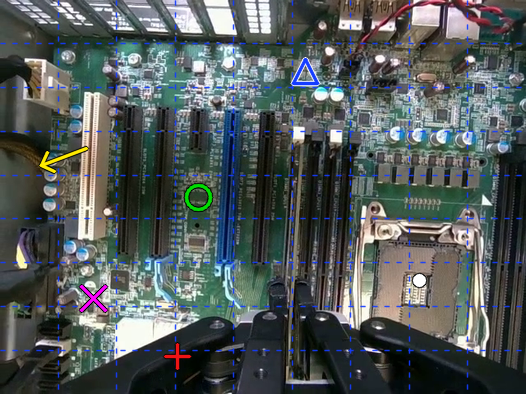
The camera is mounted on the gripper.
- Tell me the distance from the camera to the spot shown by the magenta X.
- around 8.0 in
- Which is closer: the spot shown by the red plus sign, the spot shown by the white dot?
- the spot shown by the red plus sign
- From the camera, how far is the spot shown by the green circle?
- around 7.8 in
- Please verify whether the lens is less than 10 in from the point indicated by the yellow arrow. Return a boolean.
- true
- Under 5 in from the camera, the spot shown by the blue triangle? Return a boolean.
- false
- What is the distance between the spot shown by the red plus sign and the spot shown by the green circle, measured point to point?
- around 4.8 in
